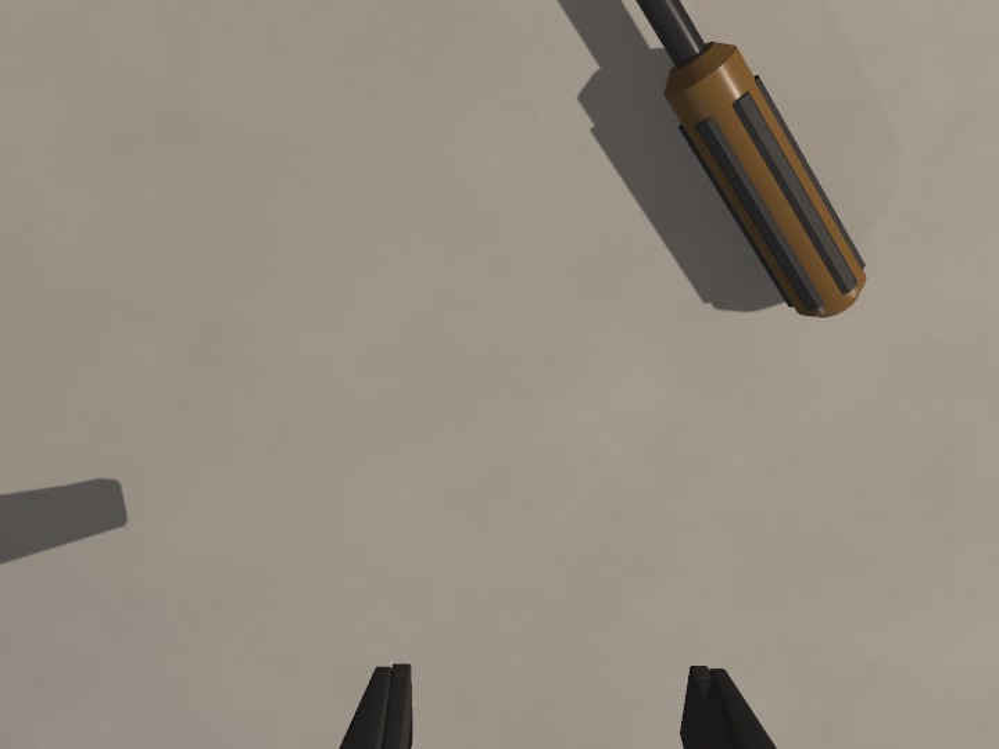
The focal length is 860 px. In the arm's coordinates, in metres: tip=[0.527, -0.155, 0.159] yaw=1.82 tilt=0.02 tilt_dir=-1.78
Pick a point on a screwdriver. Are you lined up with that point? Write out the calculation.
Screwdriver: at (756, 167)
Where the gripper would land: (528, 400)
Error right in the image ≈ 0.041 m
Error up in the image ≈ 0.058 m
Image right, in the arm's axes = (cos(yaw), sin(yaw)) = (cos(1.82), sin(1.82)) = (-0.247, 0.969)
Image up, in the arm's axes = (-sin(yaw), cos(yaw)) = (-0.969, -0.247)
Move = error right · image right + error up · image up = 0.041 · (-0.247, 0.969) + 0.058 · (-0.969, -0.247) = (-0.066, 0.025) m
Goal = tip + move = (0.527, -0.155) + (-0.066, 0.025) = (0.461, -0.130) m
Length of the move = √((-0.066)² + 0.025²) = 0.071 m
Lined up (within 0.02 m)? 0.071 ≥ 0.02, so no
